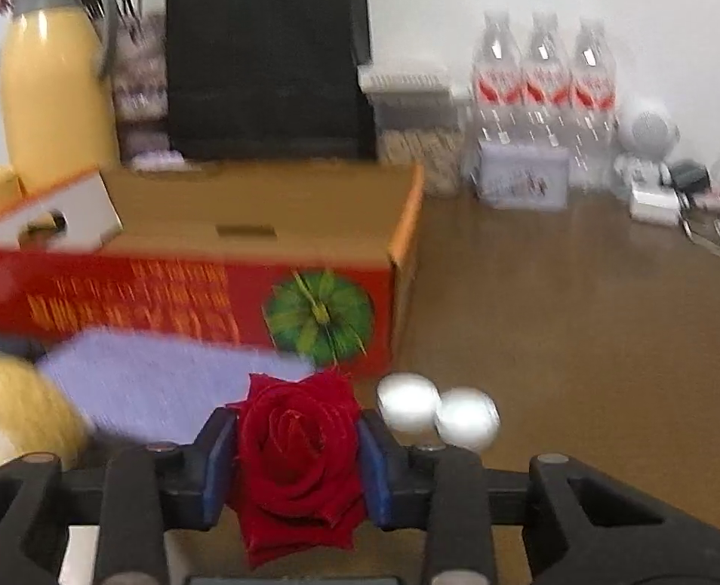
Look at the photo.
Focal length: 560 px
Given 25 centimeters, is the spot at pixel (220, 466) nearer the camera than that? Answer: Yes
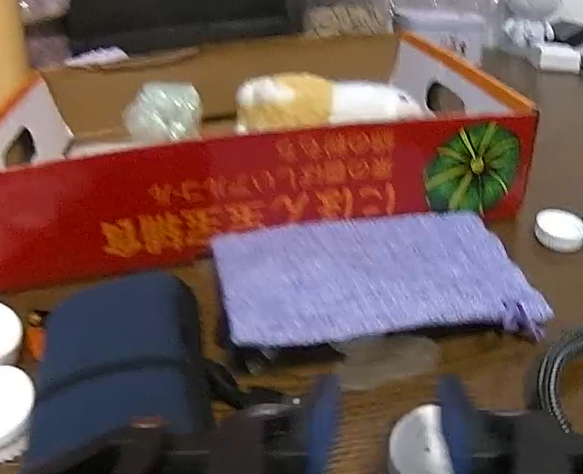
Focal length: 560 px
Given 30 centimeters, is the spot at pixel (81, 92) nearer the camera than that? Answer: No
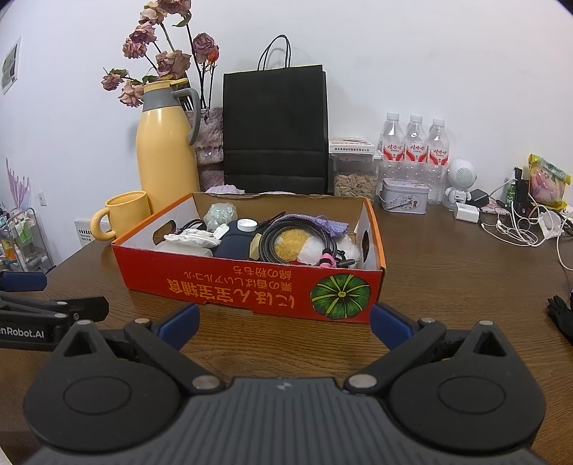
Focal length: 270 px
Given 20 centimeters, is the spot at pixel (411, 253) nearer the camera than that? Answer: No
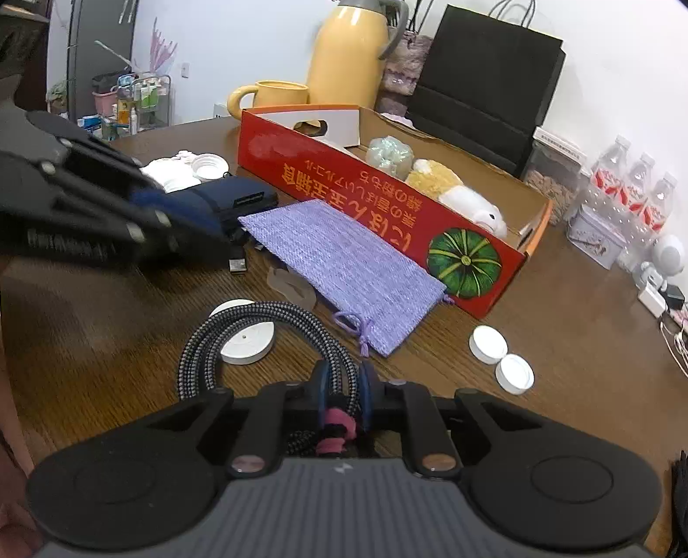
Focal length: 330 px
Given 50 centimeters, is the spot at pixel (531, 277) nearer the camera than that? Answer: Yes
